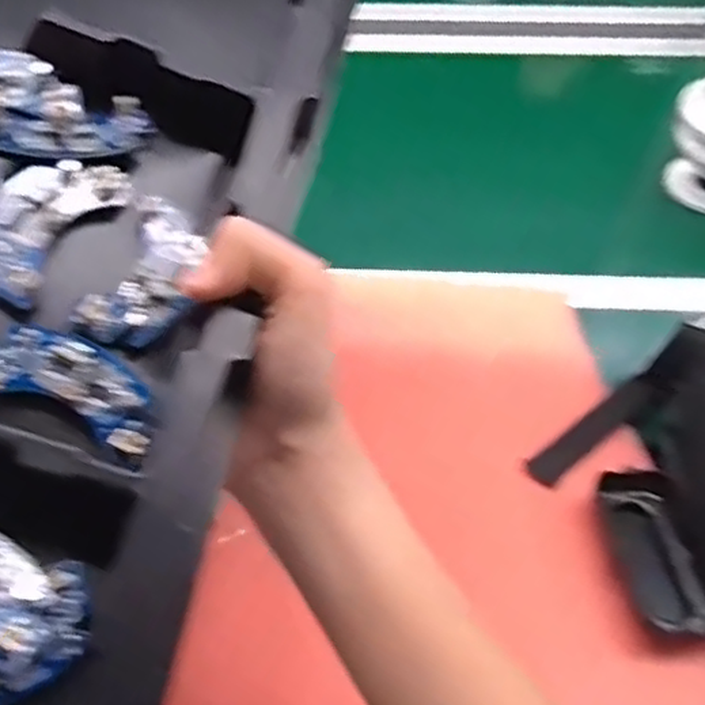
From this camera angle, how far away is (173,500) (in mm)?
241

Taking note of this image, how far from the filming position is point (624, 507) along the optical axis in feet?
1.652

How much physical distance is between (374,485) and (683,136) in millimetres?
612

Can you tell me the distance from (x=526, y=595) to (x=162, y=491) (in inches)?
11.87

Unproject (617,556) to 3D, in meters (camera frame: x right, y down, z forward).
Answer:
(0.163, 0.132, 0.479)

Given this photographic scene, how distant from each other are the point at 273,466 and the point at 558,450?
311 mm

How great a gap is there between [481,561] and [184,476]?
288mm

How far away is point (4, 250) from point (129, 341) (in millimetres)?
53

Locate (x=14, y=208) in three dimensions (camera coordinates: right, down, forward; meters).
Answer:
(-0.121, -0.049, 0.268)

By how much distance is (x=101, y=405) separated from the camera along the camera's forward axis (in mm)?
254

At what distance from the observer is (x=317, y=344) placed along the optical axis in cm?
27.3

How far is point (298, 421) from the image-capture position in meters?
0.276

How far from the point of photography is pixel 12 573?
0.217 metres

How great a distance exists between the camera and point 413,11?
3.284ft

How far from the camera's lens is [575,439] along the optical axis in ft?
1.794

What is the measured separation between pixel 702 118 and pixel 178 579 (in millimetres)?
698

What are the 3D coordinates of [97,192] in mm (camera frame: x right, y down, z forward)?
(-96, -57, 284)

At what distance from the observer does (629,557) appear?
1.567 feet
